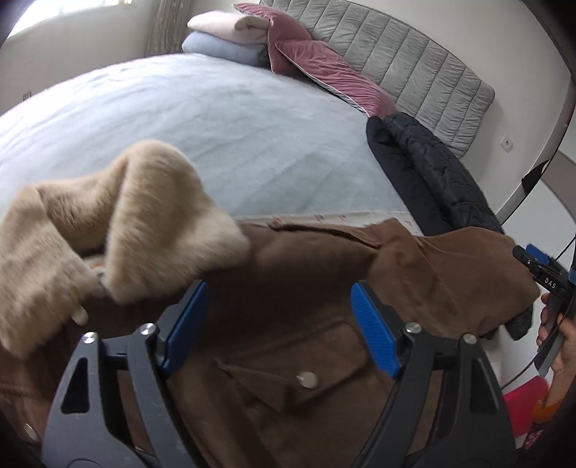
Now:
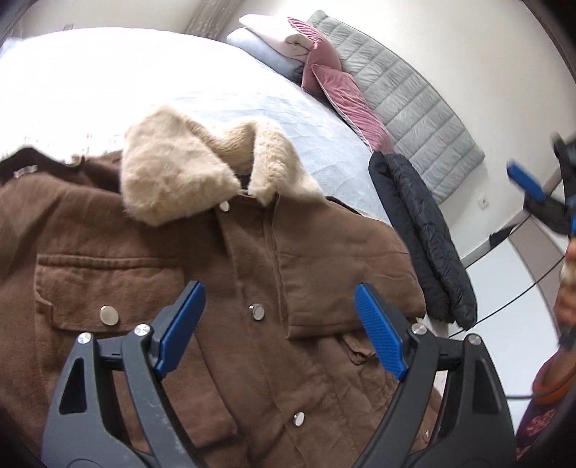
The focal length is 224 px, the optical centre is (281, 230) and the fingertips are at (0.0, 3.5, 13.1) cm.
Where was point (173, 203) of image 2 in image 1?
[20, 339]
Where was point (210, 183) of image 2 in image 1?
[41, 303]
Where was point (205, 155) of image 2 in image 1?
[45, 256]
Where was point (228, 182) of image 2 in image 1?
[62, 291]
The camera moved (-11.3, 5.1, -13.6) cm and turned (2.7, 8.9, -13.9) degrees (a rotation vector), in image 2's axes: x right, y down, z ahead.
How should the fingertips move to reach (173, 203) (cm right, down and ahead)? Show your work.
Match in image 1: (20, 339)
Lens distortion: too large to triangulate
Depth by eye ~ 15.6 cm
Right of the camera ~ -8.3 cm
Down from the camera ~ -2.0 cm
Offset = (right, down, depth) - fingertips = (-8.3, -2.0, 15.6) - (0.0, 3.5, 13.1) = (-8.3, -5.5, 2.5) cm
If I closed now, would that point be between the fingertips? no
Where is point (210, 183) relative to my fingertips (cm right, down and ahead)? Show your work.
Match in image 1: (41, 303)
Lens distortion: too large to triangulate
Depth by eye ~ 17.7 cm
Right of the camera ~ -6.0 cm
Down from the camera ~ -3.9 cm
Offset = (right, down, depth) - fingertips = (-6.0, -3.9, 17.7) - (0.0, 3.5, 13.1) = (-6.0, -7.4, 4.6) cm
If I closed now, would that point be between the fingertips? no
